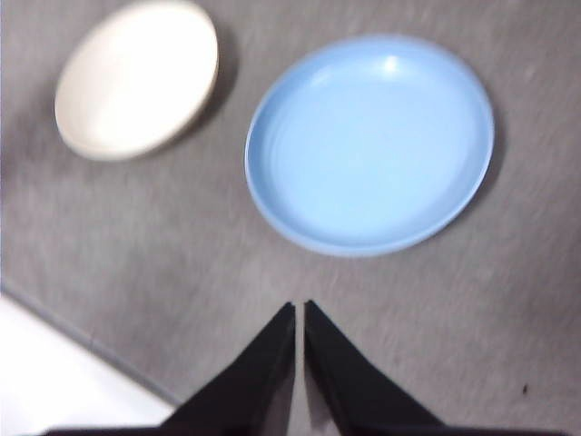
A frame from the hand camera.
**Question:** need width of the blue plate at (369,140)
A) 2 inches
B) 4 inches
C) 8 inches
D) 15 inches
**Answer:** C

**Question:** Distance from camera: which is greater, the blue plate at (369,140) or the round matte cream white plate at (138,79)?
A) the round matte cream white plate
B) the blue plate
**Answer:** A

